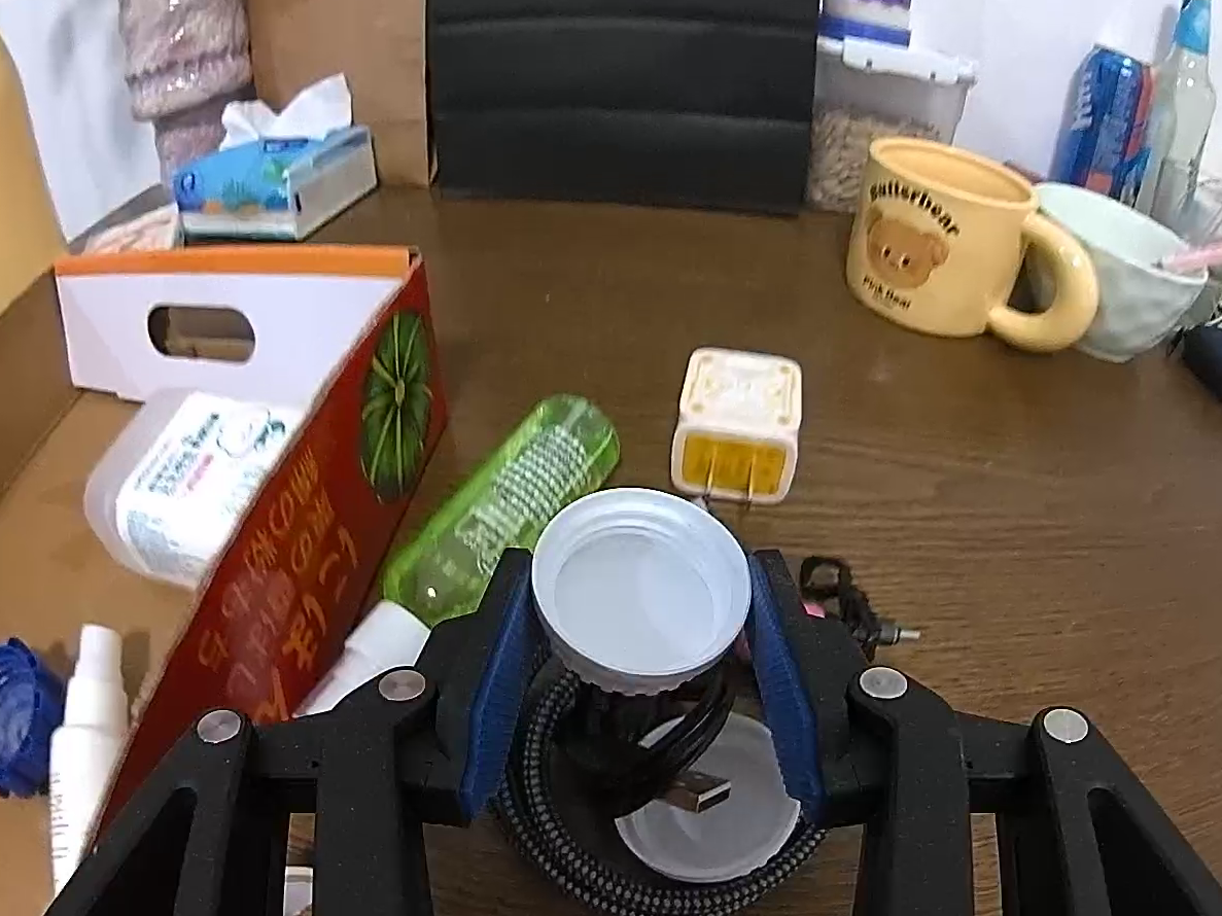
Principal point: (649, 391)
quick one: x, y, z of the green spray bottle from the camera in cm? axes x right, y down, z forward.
[-3.7, 2.9, 17.1]
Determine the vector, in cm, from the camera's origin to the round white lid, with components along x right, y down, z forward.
[0.0, 3.4, 10.8]
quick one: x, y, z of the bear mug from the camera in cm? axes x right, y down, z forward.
[14.7, -6.7, 26.8]
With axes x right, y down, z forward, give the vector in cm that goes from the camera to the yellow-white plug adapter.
[3.0, 0.8, 19.3]
